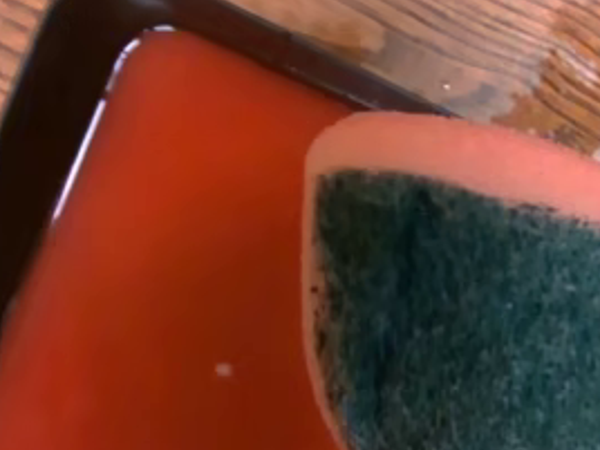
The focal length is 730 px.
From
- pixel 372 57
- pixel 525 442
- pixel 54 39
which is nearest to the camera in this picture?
pixel 525 442

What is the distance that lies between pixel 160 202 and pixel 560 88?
13.7cm

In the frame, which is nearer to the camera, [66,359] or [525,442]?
[525,442]

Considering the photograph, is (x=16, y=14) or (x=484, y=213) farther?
(x=16, y=14)

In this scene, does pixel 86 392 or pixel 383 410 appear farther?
pixel 86 392

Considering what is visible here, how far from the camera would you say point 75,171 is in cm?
25.4

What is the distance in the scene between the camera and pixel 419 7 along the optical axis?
0.800 feet

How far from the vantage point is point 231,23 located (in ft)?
0.763

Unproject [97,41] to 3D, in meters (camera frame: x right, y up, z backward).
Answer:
(-0.059, 0.054, -0.237)

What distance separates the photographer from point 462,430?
7.1cm

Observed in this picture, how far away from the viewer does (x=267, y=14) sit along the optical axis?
9.89 inches

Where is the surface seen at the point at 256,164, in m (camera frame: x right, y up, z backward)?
(-0.013, 0.019, -0.246)

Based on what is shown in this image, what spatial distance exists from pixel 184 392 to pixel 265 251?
55 millimetres

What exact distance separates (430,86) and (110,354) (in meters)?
0.139

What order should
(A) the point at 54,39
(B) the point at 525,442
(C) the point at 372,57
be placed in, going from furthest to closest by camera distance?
(C) the point at 372,57
(A) the point at 54,39
(B) the point at 525,442

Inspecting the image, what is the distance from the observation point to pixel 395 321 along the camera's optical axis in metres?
0.074

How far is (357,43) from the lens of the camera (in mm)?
247

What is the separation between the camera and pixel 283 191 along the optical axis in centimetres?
24.5

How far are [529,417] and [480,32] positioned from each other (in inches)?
7.63

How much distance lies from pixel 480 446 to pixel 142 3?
0.194 meters

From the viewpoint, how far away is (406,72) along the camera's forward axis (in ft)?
0.802

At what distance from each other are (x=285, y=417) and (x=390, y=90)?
113mm

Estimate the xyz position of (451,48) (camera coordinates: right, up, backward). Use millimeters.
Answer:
(50, 59, -242)
